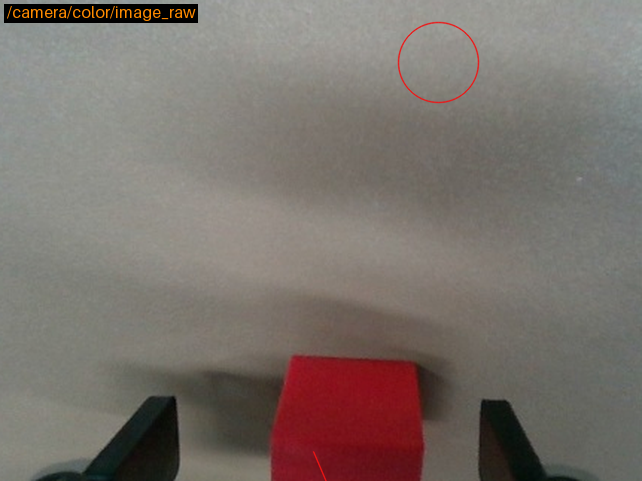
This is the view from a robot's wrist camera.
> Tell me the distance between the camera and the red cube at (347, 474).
Approx. 13.1 cm.
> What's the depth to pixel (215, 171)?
Approx. 14.4 cm.
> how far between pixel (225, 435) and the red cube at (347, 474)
Approx. 5.2 cm.
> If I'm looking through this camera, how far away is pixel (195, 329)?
Approx. 16.0 cm.
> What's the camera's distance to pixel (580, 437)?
Approx. 16.1 cm.
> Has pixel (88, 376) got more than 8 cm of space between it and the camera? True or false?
True.
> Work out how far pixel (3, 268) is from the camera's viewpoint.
Approx. 15.8 cm.
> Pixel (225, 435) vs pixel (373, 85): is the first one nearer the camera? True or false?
False.
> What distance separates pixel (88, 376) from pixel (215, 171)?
Approx. 7.2 cm.
